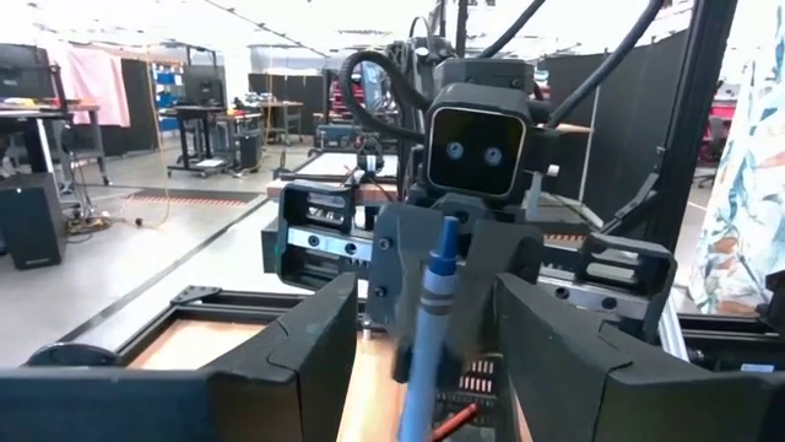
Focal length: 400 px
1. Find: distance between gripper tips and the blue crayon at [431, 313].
1.6cm
